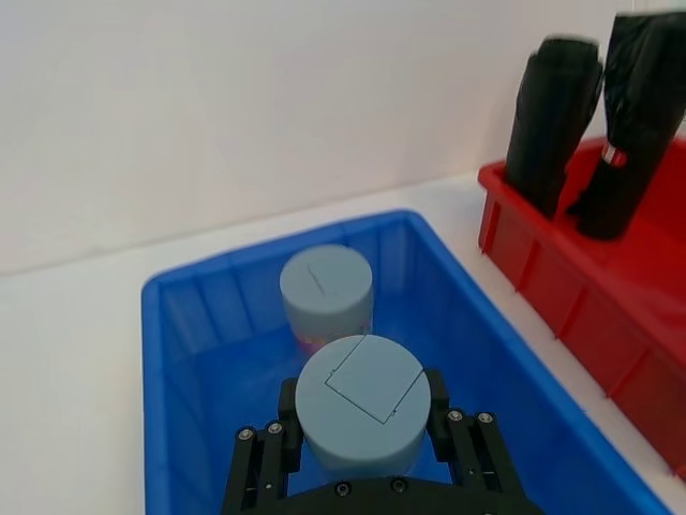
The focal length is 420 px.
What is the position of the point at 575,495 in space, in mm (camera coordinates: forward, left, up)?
(177, -97, -103)

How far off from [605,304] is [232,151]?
0.282m

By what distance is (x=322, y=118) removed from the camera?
350mm

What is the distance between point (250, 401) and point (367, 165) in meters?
0.235

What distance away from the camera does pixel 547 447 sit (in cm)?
18.8

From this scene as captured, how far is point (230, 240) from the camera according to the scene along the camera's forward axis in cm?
37.3

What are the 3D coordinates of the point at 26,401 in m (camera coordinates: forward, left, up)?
(0.263, 0.200, -0.094)

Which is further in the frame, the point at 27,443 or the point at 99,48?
the point at 99,48

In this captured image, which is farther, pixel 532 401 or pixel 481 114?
pixel 481 114

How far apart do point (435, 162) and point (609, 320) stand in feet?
0.758

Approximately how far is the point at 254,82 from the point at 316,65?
0.161ft

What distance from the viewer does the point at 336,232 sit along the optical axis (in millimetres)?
267

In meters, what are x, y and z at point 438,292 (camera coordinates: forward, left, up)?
(0.255, -0.057, -0.025)

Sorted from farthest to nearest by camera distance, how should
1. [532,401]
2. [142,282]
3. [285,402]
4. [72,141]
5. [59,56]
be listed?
[142,282]
[72,141]
[59,56]
[532,401]
[285,402]

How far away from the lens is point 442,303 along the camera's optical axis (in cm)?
25.4

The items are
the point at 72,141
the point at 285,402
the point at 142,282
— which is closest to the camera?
the point at 285,402

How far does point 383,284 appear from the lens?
0.306 metres

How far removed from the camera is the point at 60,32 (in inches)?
10.22

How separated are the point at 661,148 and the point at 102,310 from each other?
1.390ft

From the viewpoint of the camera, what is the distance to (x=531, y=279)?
295mm

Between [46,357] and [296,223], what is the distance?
21.3 centimetres

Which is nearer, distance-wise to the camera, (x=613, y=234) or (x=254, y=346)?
(x=254, y=346)

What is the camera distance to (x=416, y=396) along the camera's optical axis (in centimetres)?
16.3
